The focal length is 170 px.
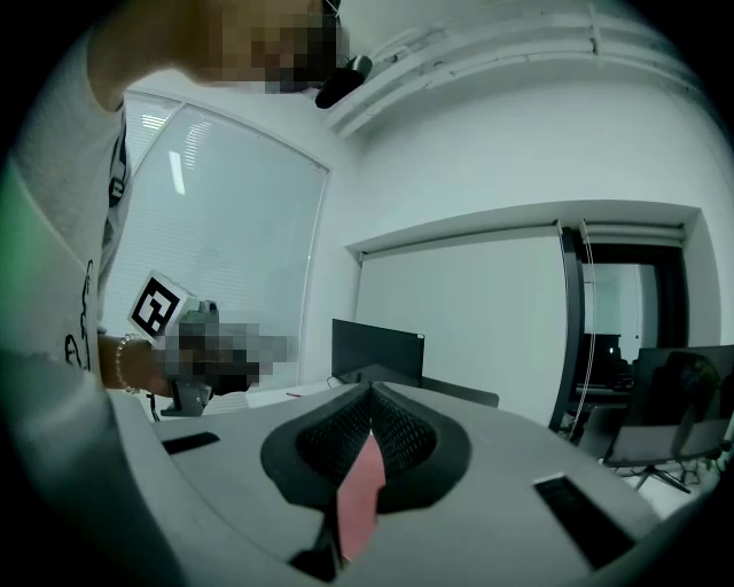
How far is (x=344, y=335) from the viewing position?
95.8 cm

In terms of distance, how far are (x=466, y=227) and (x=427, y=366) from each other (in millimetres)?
826

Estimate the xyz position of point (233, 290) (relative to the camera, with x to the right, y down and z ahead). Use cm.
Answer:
(-79.1, -1.8, 85.3)

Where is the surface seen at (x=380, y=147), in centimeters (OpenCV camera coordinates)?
(10.4, -142.2, 137.8)

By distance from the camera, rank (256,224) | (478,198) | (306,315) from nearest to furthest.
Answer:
(478,198)
(256,224)
(306,315)

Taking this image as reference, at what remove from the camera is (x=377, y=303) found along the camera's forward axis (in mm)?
1286

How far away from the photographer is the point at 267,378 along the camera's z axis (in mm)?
956

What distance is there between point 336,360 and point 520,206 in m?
1.280

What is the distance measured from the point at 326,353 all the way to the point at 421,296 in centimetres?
82.3

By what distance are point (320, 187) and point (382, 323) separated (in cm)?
121.1

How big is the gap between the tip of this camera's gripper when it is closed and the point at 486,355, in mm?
902

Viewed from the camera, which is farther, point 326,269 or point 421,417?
point 326,269

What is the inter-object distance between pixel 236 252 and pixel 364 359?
953 mm

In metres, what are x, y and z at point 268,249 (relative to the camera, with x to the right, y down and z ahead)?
(-0.651, -0.288, 1.008)

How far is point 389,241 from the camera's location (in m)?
1.181

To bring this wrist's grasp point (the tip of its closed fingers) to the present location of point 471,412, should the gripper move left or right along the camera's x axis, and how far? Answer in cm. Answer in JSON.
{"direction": "right", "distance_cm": 5.4}

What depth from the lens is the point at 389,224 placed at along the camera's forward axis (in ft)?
3.643

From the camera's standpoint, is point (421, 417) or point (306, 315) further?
point (306, 315)

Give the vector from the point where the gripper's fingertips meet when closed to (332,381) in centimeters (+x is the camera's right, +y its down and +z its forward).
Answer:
(-27.2, 60.0, 108.5)

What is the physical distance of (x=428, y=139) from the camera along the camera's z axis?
100.0cm

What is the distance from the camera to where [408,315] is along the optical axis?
1.089 meters

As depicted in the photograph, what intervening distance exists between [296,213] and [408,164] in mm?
907

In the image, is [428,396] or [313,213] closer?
[428,396]

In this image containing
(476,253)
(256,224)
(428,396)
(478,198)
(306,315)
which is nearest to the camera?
(428,396)

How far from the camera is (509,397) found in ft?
2.022

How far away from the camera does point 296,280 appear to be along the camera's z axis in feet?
3.758

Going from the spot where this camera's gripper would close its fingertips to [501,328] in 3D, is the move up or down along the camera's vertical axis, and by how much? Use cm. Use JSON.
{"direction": "down", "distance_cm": 11.6}
